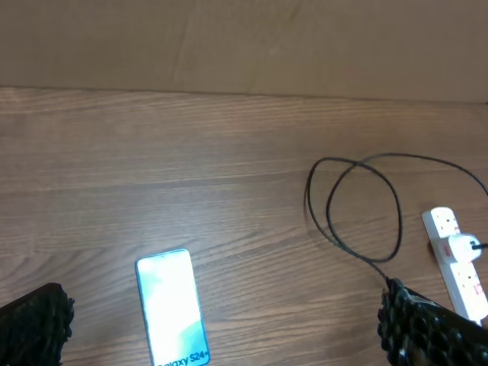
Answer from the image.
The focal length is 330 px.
### State whether the phone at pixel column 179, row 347 appears left or right of the gripper.
left

### Please estimate how far the phone lies ahead of the gripper tips along its pointing axis. Use centimetres.
22.8

### Up or down in the image to point at the phone?
down

